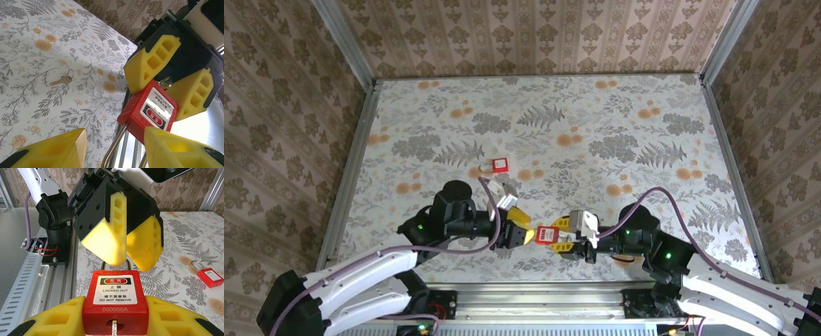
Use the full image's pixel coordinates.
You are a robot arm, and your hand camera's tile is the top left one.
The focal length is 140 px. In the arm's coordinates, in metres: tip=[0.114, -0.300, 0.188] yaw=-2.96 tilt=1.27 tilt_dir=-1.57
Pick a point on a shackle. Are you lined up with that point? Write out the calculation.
Shackle: pixel (113, 147)
Where the gripper would land if it went straight down: (113, 136)
Error right in the image: about -0.001 m
Error up in the image: about -0.009 m
Image right, in the arm's axes = (cos(yaw), sin(yaw)) = (cos(-2.96), sin(-2.96)) = (-0.984, -0.181)
Image up, in the arm's axes = (-sin(yaw), cos(yaw)) = (0.181, -0.984)
Move = error right * image right + error up * image up = -0.001 * (-0.984, -0.181) + (-0.009) * (0.181, -0.984) = (-0.001, 0.009) m
New position = tip + move = (0.114, -0.300) + (-0.001, 0.009) = (0.113, -0.291) m
Distance to move = sqrt((-0.001)^2 + 0.009^2) = 0.009 m
Lined up (within 0.02 m)? 0.009 < 0.02, so yes
